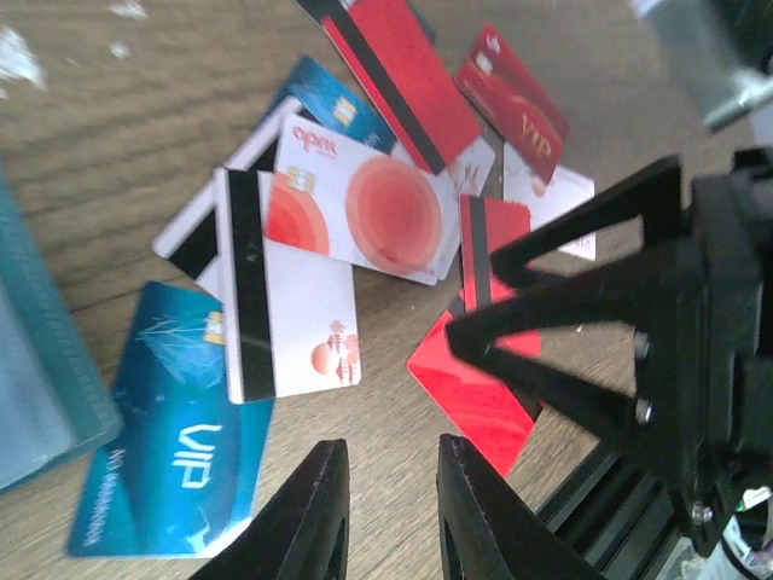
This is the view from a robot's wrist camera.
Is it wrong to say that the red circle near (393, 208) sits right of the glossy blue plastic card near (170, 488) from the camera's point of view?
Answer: No
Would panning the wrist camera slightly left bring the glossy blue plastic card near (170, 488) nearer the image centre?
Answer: Yes
